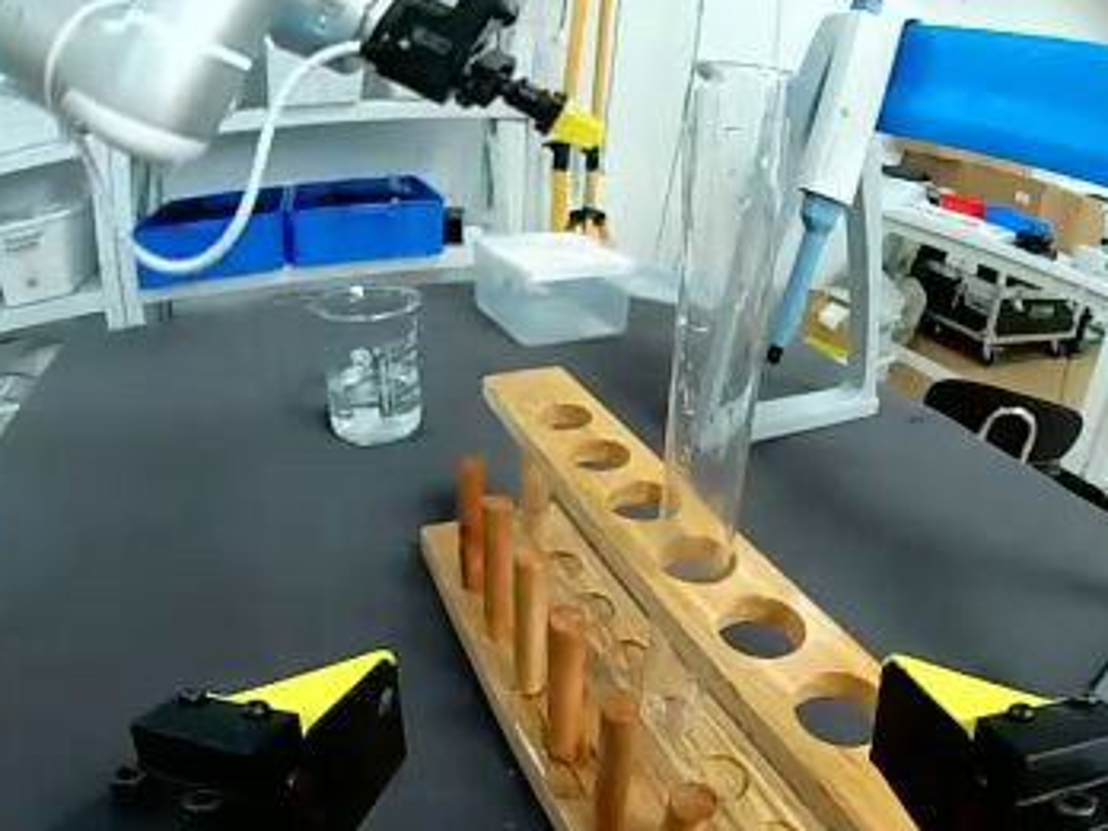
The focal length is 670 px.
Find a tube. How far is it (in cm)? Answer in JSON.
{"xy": [740, 195], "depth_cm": 13.4}
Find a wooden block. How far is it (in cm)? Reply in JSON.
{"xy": [542, 431], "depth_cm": 23.5}
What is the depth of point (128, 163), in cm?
122.0
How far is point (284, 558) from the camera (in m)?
0.28
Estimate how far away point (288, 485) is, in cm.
33.5
